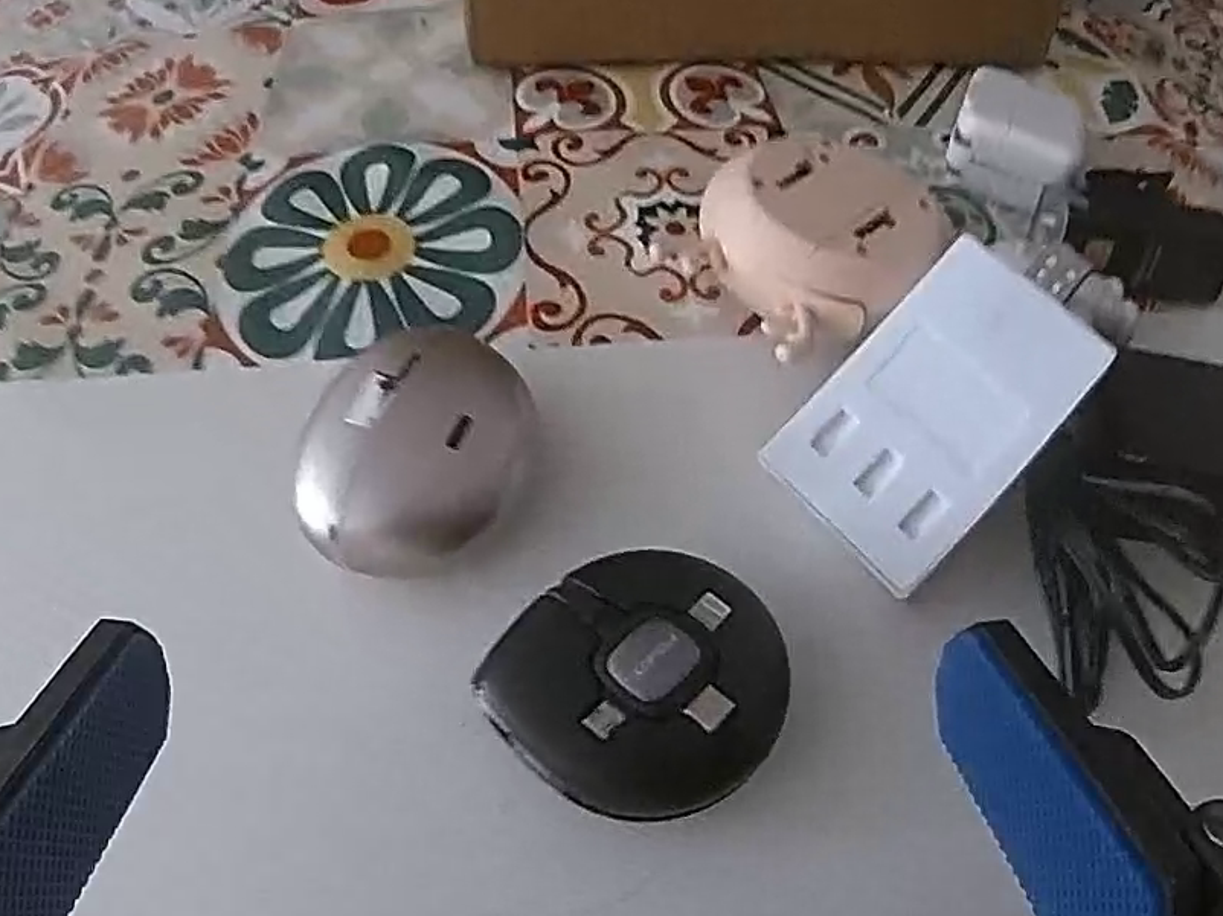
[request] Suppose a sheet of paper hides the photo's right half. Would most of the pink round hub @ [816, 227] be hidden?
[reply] yes
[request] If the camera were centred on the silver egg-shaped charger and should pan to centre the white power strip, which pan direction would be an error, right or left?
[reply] left
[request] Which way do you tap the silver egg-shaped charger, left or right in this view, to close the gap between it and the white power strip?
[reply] right
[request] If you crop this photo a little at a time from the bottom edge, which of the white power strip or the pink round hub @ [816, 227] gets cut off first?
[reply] the white power strip
